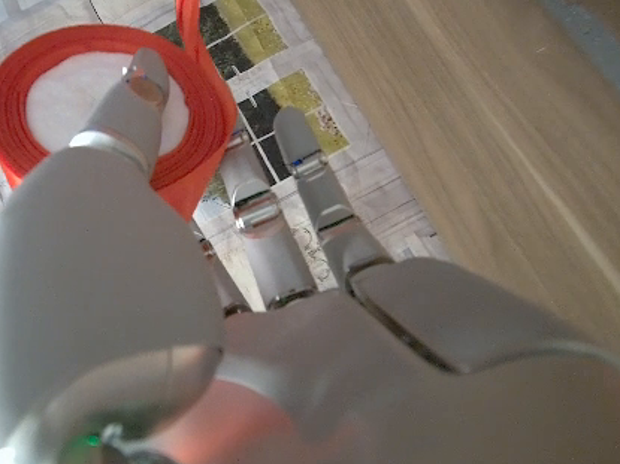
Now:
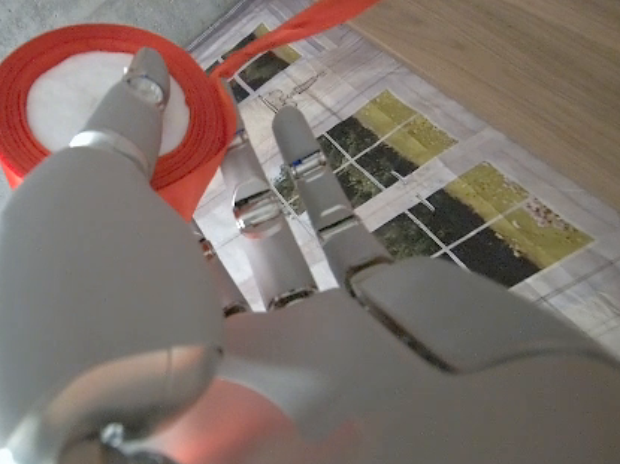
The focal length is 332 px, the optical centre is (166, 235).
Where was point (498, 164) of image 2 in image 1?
[309, 74]
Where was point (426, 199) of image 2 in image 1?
[252, 96]
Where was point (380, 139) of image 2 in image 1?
[230, 32]
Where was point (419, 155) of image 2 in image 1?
[256, 55]
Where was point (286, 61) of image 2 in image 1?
out of view
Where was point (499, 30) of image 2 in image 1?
out of view
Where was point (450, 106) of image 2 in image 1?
[290, 13]
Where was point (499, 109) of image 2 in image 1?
[320, 22]
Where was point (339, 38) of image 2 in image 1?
out of view
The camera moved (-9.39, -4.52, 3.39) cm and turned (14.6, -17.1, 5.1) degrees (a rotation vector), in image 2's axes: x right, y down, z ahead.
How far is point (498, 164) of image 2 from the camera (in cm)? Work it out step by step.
In image 1: (309, 74)
Lens distortion: small, but non-square pixels can throw off triangulation
Estimated depth ≈ 48.4 cm
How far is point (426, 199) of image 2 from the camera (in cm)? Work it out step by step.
In image 1: (252, 96)
Lens distortion: small, but non-square pixels can throw off triangulation
Estimated depth ≈ 50.6 cm
